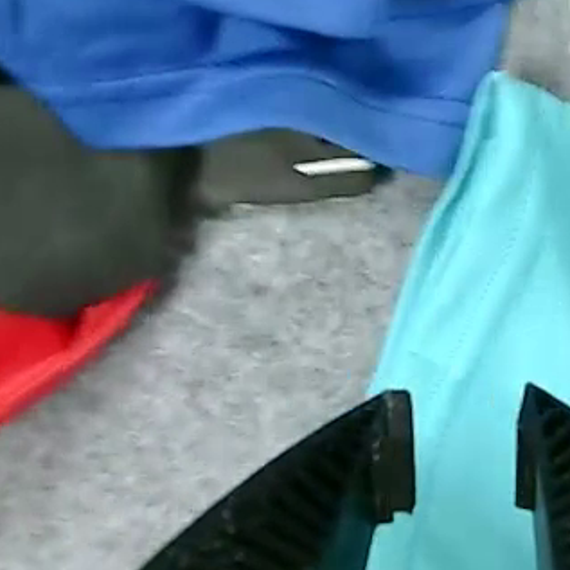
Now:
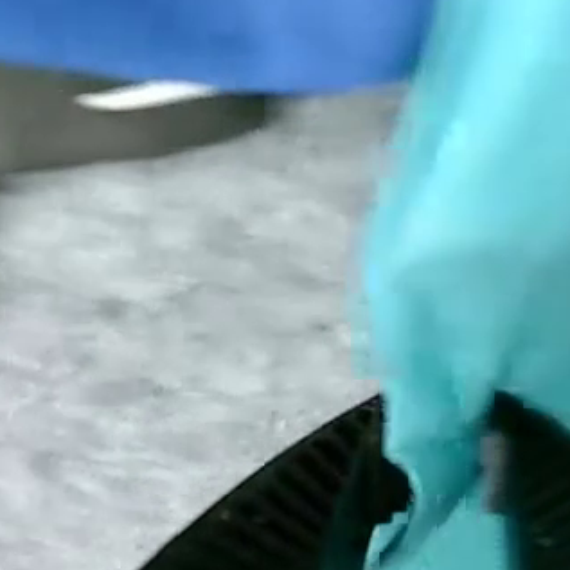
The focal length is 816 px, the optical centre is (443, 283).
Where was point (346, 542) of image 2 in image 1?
on the gripper
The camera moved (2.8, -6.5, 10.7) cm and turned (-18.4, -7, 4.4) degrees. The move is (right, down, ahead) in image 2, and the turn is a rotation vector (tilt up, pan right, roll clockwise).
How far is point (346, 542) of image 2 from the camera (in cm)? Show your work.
Same point in image 1: it moves with the camera, so can't triangulate
Depth ≈ 10.3 cm
